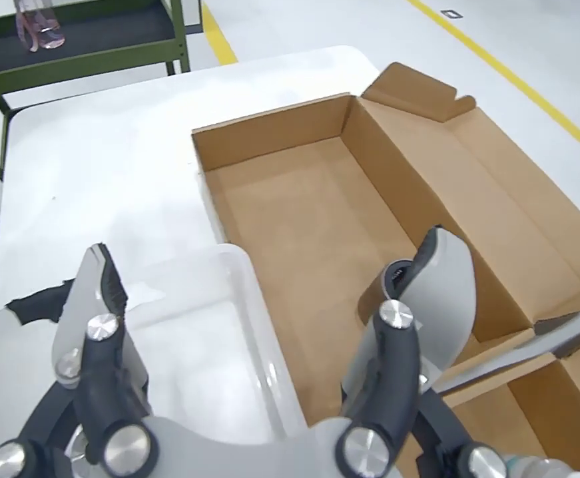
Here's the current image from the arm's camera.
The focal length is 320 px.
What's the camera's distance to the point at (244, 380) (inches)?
11.6
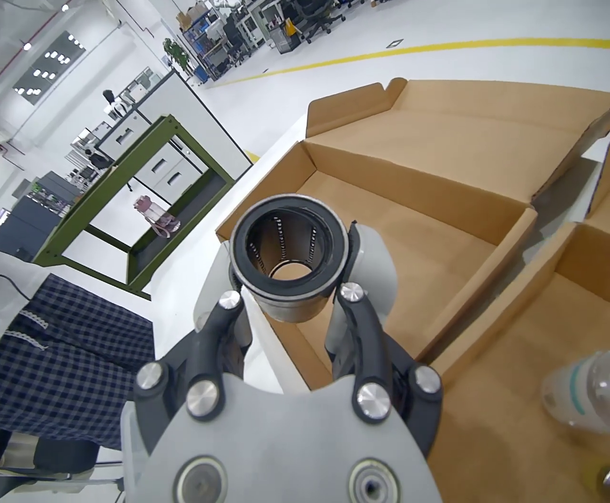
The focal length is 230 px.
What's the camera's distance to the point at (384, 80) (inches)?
63.5
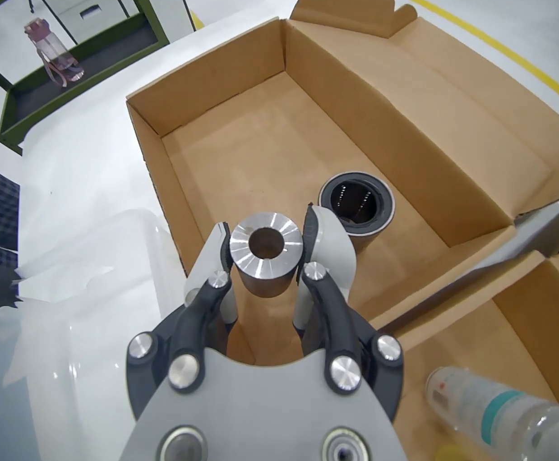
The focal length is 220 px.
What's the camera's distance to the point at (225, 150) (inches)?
10.4
